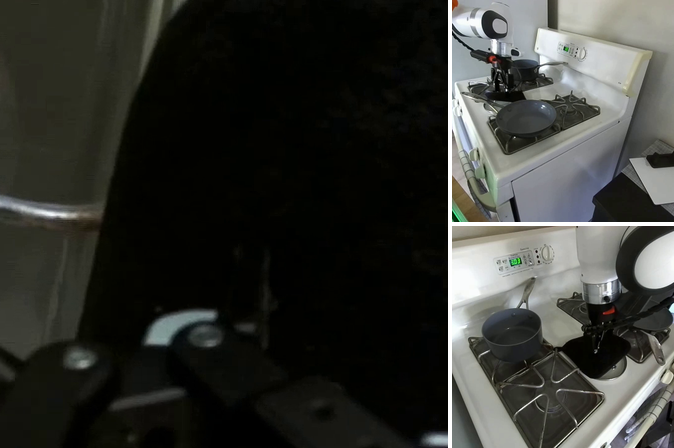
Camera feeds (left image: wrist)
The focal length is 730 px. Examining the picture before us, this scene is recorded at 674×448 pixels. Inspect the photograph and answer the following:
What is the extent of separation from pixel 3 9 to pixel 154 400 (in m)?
0.17

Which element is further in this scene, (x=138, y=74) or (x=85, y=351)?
(x=138, y=74)

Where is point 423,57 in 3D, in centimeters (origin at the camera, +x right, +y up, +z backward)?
(3.9, 3.3, -13.8)

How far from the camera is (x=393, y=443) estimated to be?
86 mm

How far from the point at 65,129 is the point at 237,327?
14.1cm

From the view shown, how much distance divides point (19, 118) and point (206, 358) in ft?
0.52

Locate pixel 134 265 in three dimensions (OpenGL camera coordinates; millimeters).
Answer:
(-19, -9, -162)

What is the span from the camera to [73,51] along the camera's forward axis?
0.783 feet

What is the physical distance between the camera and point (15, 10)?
0.788 ft

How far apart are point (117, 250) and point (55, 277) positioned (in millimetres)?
97

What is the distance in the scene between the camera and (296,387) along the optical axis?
98 mm

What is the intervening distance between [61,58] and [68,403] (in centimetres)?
16.1

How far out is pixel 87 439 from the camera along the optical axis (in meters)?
0.10

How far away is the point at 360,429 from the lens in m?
0.09

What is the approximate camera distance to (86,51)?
0.779ft

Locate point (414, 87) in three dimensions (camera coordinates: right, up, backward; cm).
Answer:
(3.8, 2.7, -14.0)

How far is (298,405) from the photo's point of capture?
9.3 cm

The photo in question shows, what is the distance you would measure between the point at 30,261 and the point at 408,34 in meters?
0.16

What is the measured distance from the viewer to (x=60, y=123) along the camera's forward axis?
0.24 metres
